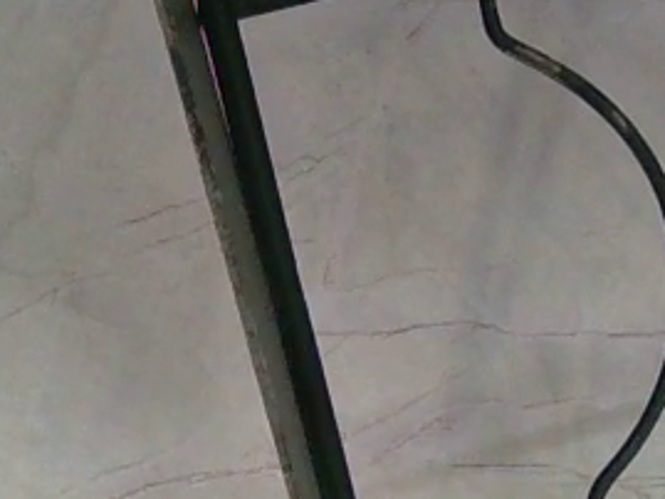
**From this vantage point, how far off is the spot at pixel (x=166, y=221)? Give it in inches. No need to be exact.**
About 6 in.

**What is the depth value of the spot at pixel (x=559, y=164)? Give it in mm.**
The camera is 155 mm from the spot at pixel (x=559, y=164).

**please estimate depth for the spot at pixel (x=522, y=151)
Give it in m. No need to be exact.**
Looks like 0.16 m.

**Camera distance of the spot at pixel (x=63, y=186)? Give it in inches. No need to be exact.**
Estimated at 6 in.

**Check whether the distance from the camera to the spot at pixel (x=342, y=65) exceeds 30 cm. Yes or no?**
no

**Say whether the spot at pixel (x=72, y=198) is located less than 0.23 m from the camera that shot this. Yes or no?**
yes

